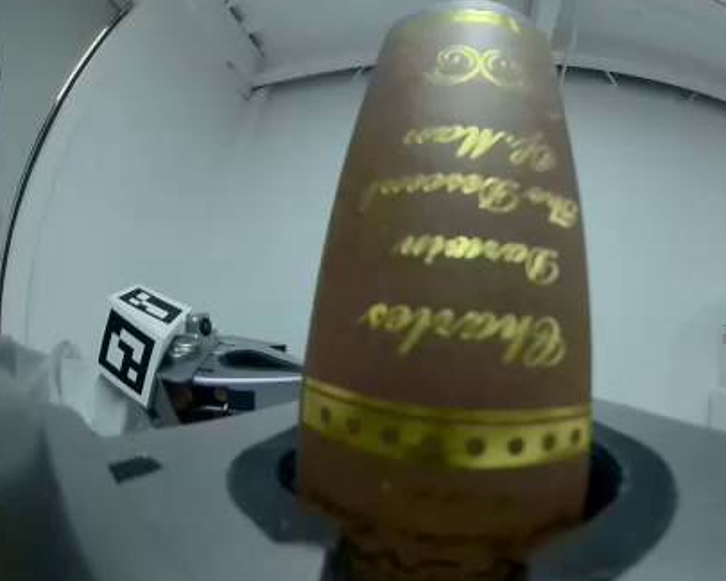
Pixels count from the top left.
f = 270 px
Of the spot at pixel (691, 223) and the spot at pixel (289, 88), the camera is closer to the spot at pixel (691, 223).
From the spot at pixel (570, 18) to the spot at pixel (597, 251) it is 129.2 cm.
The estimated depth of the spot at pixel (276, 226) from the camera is 152.1 cm.
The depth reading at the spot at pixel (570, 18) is 70.3 cm.
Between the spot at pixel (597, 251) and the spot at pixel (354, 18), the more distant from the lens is the spot at pixel (354, 18).
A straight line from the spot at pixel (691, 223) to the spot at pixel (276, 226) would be 227.2 cm long.
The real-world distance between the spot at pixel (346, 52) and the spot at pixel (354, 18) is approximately 22.3 cm.
